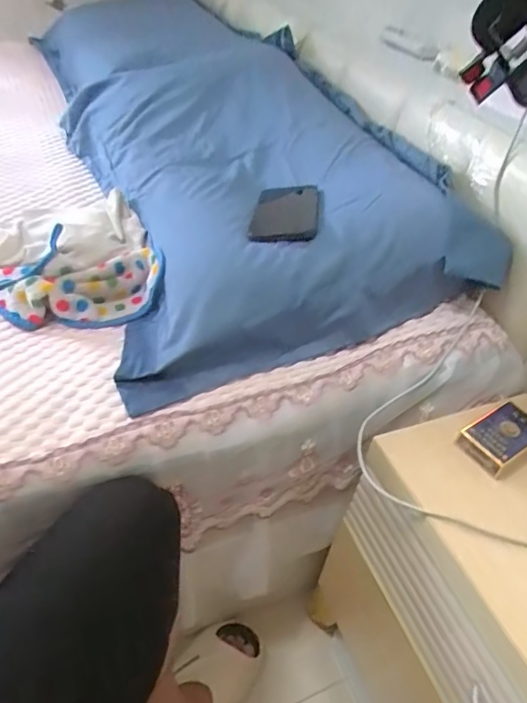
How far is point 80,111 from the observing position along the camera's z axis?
828 millimetres

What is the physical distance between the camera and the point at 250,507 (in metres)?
0.59

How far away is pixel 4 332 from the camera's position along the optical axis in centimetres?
57.6

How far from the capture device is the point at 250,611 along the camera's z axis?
818 mm

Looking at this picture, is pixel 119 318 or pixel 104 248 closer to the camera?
pixel 119 318

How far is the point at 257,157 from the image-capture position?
752mm

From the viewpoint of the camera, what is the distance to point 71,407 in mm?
501

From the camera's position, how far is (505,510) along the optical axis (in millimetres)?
481

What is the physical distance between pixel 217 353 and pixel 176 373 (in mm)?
48

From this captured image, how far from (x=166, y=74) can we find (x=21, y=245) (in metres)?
0.37

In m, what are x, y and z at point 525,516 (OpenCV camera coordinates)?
(0.254, 0.160, 0.475)

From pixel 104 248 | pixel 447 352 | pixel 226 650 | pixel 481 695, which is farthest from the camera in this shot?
pixel 226 650

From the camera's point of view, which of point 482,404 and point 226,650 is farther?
point 226,650

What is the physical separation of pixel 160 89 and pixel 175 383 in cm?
50.5

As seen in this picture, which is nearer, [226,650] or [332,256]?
[332,256]

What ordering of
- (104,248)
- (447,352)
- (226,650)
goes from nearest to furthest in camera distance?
(447,352)
(104,248)
(226,650)

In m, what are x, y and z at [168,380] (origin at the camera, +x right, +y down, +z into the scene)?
(-0.098, 0.031, 0.521)

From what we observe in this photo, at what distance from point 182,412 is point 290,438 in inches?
4.87

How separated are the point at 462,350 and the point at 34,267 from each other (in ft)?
1.66

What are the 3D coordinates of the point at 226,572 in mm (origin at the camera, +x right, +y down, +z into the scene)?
(-47, 281, 628)

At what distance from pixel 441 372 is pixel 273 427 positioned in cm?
20.1

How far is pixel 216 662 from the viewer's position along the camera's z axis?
716mm

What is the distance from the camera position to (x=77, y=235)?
642mm
